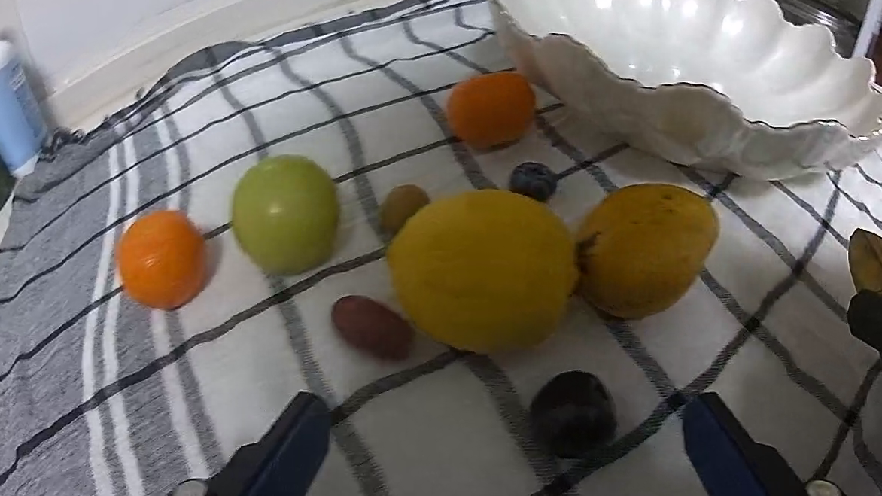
Using only one horizontal arrow key, which one, right or left, walks a crosshair from the lemon onto the green apple?
Left.
If a horizontal line swept up the image from its bottom edge, which would it touch first, the lemon or the dark plum?
The dark plum.
If every pixel's x were replaced by width minus x, which side would the mango land on, left or right?
Left.
If an editor dragged the two together until they overlapped, respecting occlusion by depth, which of the small dark fruit at (x=533, y=181) or the dark plum would get covered?
The small dark fruit.
Tap the lemon on its side farthest from the mango. Does it scoot left or right as the camera sees it?
Right.
If claim one is that the dark plum is narrower than the mango and claim two is that the dark plum is wider than the mango, which is accurate, claim one or claim two?
Claim one.
